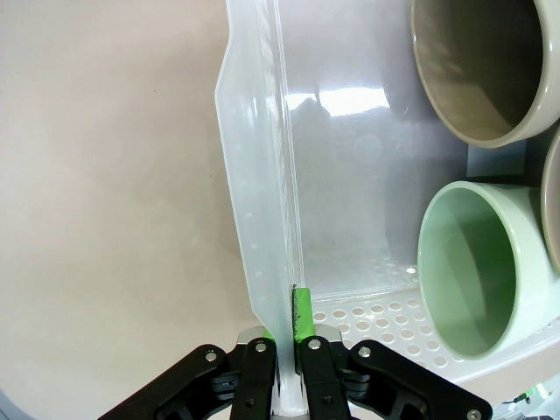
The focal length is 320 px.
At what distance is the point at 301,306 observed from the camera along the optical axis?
0.128 m

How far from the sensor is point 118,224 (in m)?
0.173

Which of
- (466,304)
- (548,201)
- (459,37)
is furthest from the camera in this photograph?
(466,304)

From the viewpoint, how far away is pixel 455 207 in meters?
0.156

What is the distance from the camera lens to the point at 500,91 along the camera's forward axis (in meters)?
0.139

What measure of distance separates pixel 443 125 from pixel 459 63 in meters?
0.039

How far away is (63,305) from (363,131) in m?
0.245

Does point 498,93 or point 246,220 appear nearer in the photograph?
point 246,220

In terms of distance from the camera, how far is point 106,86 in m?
0.142

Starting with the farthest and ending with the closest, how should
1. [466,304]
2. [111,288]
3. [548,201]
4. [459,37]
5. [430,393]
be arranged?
[111,288] > [466,304] > [459,37] > [548,201] > [430,393]

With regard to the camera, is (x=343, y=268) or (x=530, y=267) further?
(x=343, y=268)

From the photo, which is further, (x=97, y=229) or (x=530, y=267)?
(x=97, y=229)

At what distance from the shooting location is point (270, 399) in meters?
0.078

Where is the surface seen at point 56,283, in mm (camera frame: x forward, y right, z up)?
(191, -165, -51)

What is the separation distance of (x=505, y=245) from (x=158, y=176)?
0.203 meters

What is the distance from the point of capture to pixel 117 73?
0.460 feet

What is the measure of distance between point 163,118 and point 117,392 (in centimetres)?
25.0

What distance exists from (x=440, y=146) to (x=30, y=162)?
256mm

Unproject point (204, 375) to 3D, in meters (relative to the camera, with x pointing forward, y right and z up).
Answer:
(0.087, -0.023, -0.049)

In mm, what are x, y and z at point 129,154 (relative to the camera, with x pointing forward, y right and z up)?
(157, -81, 33)

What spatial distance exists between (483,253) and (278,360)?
13.8 centimetres

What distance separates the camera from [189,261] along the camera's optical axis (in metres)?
0.182

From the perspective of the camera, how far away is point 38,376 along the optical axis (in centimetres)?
24.0
